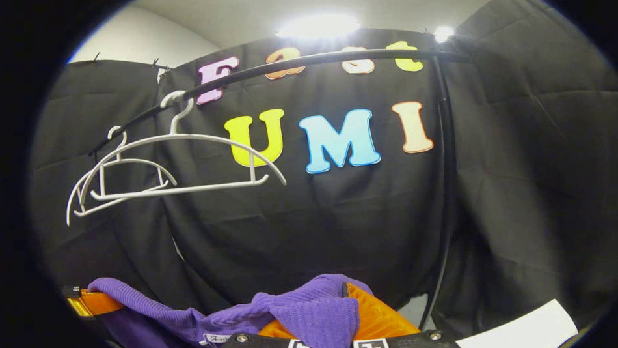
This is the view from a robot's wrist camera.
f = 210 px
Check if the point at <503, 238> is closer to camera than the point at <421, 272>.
Yes
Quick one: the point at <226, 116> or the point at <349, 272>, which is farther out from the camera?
point at <226, 116>
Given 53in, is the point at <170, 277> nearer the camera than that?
Yes
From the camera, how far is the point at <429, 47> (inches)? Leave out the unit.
35.8
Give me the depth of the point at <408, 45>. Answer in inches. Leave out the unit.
37.1
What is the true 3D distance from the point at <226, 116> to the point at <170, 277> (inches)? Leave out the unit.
41.4
